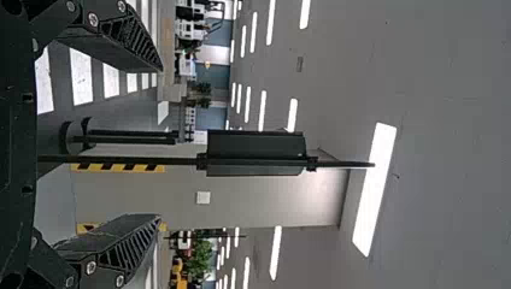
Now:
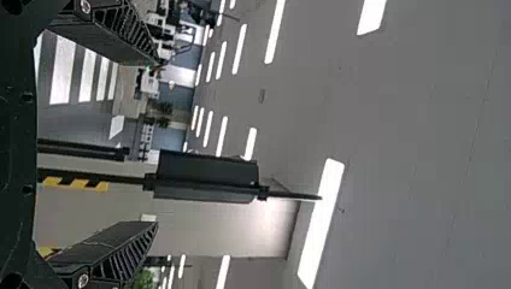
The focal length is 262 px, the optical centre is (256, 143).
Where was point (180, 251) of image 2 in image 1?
[233, 223]
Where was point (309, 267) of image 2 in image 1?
[364, 235]
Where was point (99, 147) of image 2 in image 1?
[150, 133]
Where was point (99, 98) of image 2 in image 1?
[144, 87]
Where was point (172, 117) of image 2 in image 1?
[212, 96]
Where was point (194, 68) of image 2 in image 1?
[227, 44]
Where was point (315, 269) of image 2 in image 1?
[370, 236]
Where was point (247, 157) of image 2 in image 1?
[290, 129]
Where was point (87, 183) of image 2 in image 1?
[146, 167]
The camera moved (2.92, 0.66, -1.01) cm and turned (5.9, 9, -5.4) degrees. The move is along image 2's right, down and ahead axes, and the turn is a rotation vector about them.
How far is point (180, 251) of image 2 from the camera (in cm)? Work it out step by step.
Same point in image 1: (233, 223)
Lens distortion: small
With the camera's turn undone = (233, 223) rotated by (-5.9, -9, 5.4) degrees = (180, 252)
Disparity in y = 252 − 251 = 1 px, too small to triangulate
Depth ≈ 244.2 cm
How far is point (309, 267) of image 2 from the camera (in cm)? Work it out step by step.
Same point in image 1: (364, 235)
Lens distortion: small
With the camera's turn undone = (364, 235) rotated by (-5.9, -9, 5.4) degrees = (312, 269)
Disparity in x = 312 − 309 = 3 px, too small to triangulate
Depth ≈ 248.9 cm
